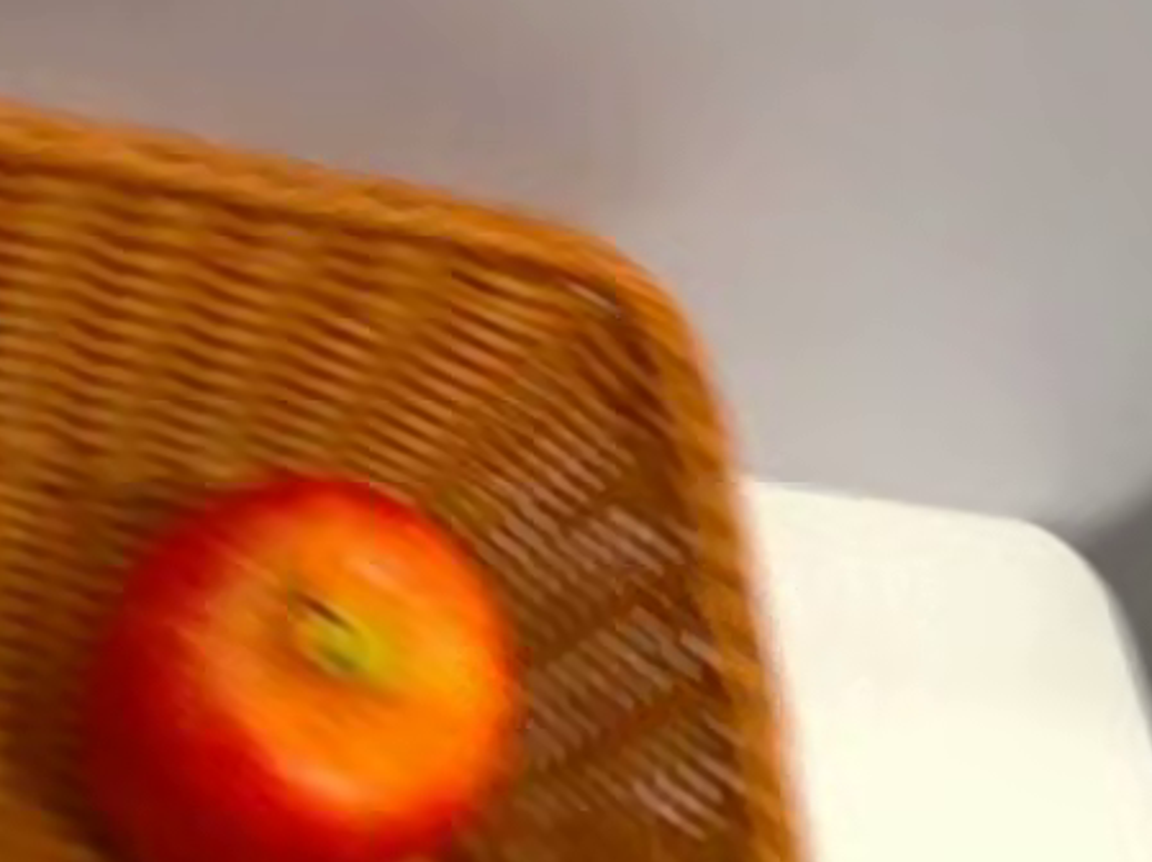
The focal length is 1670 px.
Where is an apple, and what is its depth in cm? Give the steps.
Pixel: (298, 688)
Endpoints: (80, 697), (516, 697)
Size in pixels = 516 - 80 = 436 px
Actual size ~ 7.7 cm
Distance = focal length * actual size / size in pixels = 1670 * 7.7 / 436 = 29.5 cm
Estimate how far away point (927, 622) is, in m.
0.458
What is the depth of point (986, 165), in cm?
37.1
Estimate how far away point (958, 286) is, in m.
0.408
